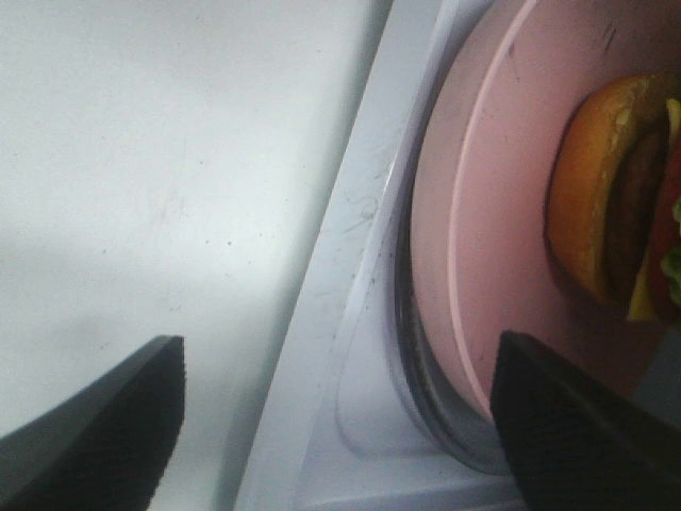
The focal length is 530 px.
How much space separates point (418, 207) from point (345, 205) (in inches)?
0.96

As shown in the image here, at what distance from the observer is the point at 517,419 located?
109 mm

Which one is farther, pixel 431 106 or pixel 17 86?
pixel 431 106

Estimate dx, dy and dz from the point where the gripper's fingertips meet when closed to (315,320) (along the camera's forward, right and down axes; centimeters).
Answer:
(4.3, -0.8, -0.5)

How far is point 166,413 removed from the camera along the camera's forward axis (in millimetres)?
106

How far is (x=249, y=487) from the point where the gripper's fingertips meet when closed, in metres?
0.069

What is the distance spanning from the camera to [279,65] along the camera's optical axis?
0.669 feet

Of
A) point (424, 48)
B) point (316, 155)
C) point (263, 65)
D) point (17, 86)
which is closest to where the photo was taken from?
point (17, 86)

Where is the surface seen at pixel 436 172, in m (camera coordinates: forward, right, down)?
(0.168, 0.030, -0.020)

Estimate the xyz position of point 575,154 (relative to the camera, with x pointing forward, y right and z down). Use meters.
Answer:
(0.230, 0.101, -0.034)

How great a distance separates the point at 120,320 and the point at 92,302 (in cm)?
1.2

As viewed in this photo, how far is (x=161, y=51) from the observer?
176 mm

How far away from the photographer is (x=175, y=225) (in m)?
0.190

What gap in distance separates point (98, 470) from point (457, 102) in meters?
0.138

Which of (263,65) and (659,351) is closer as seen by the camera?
(263,65)

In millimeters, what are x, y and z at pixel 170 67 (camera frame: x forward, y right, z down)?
(179, -57, -56)

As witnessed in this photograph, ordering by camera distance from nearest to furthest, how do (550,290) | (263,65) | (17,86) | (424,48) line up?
(17,86)
(424,48)
(263,65)
(550,290)

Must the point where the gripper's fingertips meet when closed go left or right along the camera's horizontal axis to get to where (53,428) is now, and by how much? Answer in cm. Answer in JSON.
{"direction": "left", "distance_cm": 4.2}

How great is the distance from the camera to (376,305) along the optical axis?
19.8 centimetres

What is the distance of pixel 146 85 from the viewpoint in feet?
0.576

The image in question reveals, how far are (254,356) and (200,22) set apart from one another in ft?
0.423

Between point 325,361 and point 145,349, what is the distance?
0.196 ft

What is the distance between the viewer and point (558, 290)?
0.840 ft

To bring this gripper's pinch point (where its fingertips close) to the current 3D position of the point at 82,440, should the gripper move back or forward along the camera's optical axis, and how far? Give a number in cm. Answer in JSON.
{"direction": "back", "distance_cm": 4.4}

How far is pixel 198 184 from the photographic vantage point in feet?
0.633

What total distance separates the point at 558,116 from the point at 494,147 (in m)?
0.044
